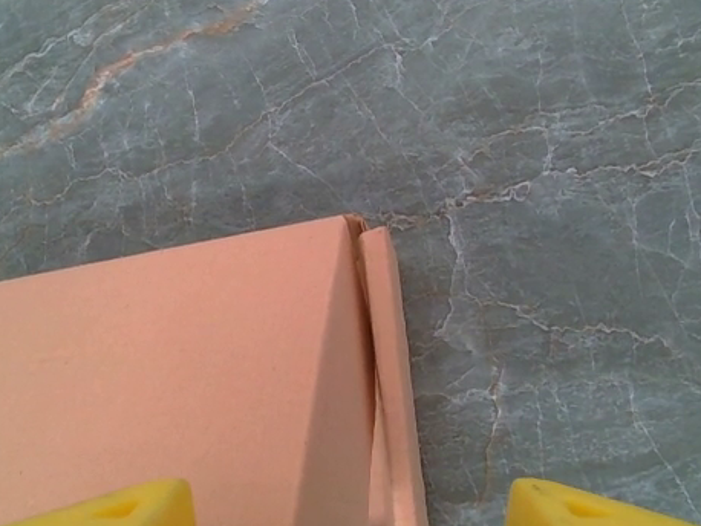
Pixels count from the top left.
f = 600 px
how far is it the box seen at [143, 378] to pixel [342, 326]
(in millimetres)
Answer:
Estimated: 46mm.
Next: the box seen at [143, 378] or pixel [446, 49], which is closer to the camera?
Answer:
The box seen at [143, 378], by the look of it.
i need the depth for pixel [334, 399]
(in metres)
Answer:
I'd say 0.124m.
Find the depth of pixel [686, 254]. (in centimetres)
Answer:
Pixel [686, 254] sits about 17.4cm away.
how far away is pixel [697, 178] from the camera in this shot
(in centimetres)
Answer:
About 17.8cm.
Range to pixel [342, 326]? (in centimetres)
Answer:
I'd estimate 13.7cm.
